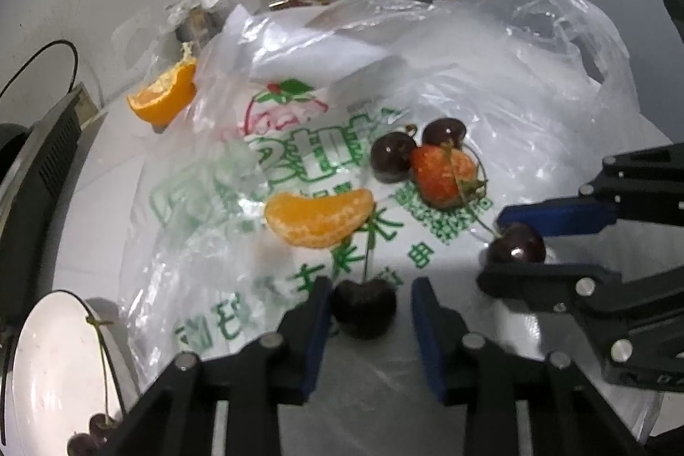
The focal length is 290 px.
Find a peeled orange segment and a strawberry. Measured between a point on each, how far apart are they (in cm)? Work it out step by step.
Peeled orange segment: pixel (322, 221), depth ≈ 13.5 cm
Strawberry: pixel (436, 176), depth ≈ 13.5 cm
Offset in the image plane ≈ 5.7 cm
Depth offset = 13.5 - 13.5 = 0.0 cm
Straight-line distance = √(offset in the image plane² + depth offset²) = √(5.7² + 0.0²) = 5.7 cm
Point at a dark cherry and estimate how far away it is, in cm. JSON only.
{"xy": [362, 309], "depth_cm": 10.7}
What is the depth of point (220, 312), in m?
0.127
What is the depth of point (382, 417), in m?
0.097
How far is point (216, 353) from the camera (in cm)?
11.5
